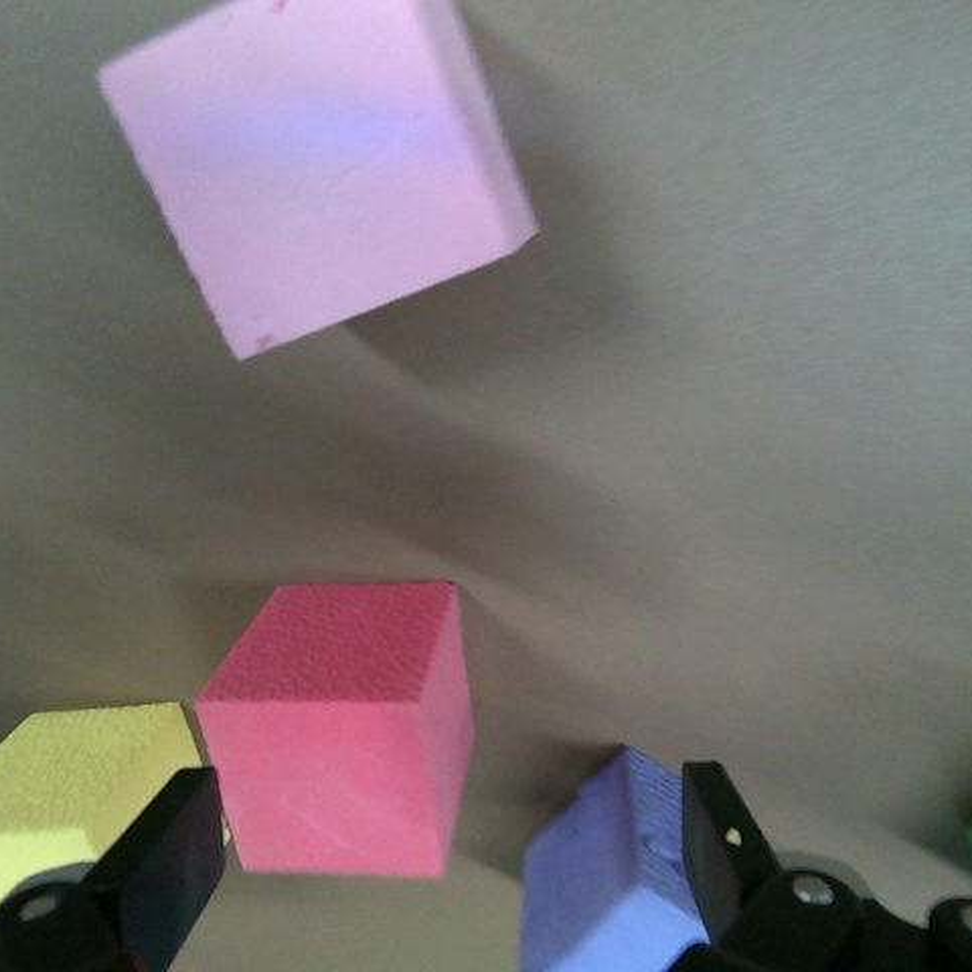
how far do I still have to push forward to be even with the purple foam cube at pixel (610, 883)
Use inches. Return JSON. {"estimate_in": 2.0}
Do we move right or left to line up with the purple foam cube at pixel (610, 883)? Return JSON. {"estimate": "right"}
